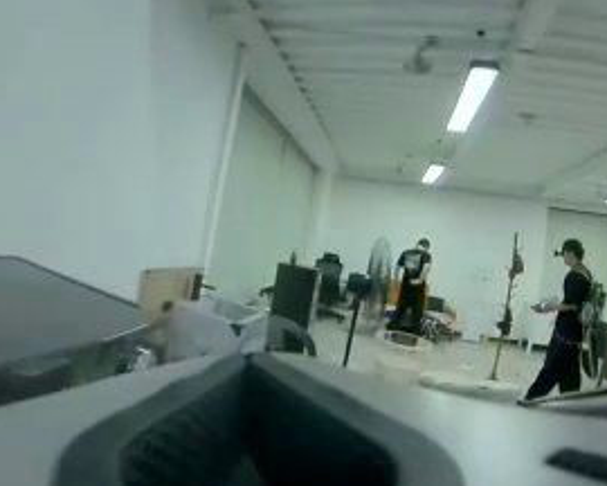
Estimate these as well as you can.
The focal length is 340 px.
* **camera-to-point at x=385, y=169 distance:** 5.45 meters
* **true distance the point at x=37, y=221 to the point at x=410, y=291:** 4.69 meters
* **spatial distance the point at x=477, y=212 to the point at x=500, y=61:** 3.86 meters
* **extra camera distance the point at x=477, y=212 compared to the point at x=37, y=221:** 4.60 meters
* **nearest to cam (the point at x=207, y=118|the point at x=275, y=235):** the point at x=207, y=118
